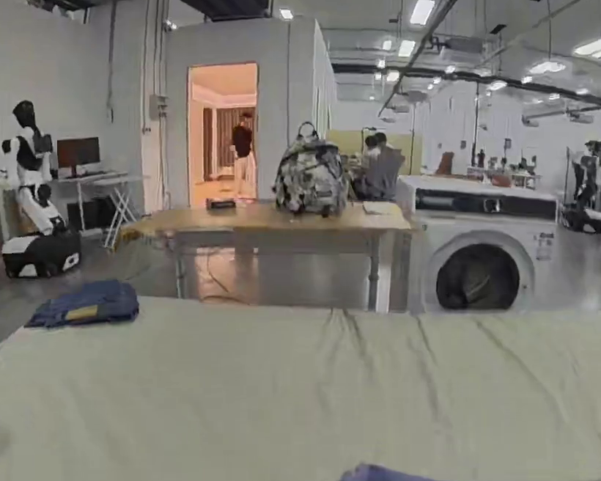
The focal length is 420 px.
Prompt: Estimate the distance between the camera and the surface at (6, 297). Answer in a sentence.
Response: In camera coordinates, the surface at (6, 297) has a depth of 2.93 meters.

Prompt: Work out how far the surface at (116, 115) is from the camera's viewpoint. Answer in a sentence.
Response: Seen from the camera, the surface at (116, 115) lies at a depth of 5.80 meters.

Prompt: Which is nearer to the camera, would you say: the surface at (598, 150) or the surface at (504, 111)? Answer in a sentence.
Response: From the camera's viewpoint, the closer of the surface at (598, 150) and the surface at (504, 111) is the surface at (598, 150).

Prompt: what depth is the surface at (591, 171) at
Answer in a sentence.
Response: The scene depth at the surface at (591, 171) is 5.83 meters.

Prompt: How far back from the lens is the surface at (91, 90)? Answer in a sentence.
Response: The camera's distance to the surface at (91, 90) comes out to 5.62 meters.

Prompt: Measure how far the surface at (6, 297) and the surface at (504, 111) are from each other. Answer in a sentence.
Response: Between the surface at (6, 297) and the surface at (504, 111), the distance is 7.69 meters.

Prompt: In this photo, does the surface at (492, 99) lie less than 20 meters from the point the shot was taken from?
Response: Yes.

